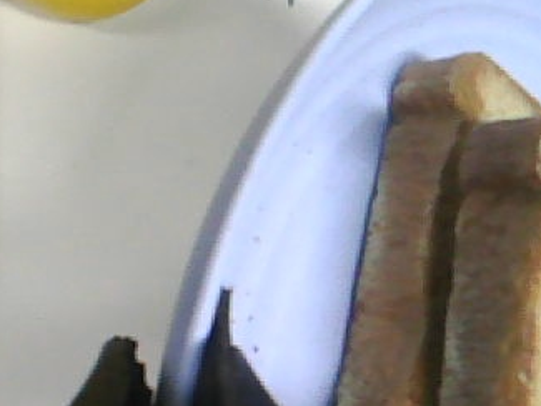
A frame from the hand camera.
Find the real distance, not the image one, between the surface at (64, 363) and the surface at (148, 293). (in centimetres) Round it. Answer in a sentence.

The Euclidean distance from the surface at (64, 363) to the surface at (148, 293) measures 4 cm.

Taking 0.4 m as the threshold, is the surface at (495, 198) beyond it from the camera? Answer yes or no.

No

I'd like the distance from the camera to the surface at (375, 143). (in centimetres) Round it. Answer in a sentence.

In this image, the depth of the surface at (375, 143) is roughly 19 cm.

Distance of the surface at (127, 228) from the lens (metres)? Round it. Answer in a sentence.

The surface at (127, 228) appears at a camera distance of 0.27 m.

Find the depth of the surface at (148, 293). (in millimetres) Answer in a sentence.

In this image, the depth of the surface at (148, 293) is roughly 267 mm.

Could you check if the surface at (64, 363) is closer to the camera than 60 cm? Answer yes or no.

Yes

